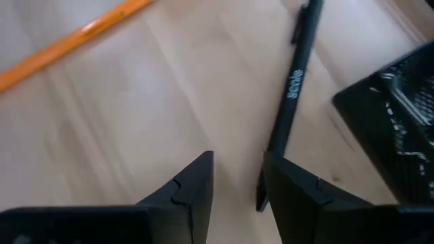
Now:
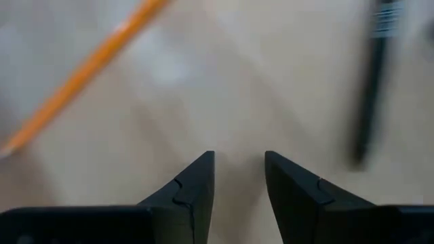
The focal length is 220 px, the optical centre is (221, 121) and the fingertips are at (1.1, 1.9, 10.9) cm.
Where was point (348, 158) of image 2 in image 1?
[253, 198]
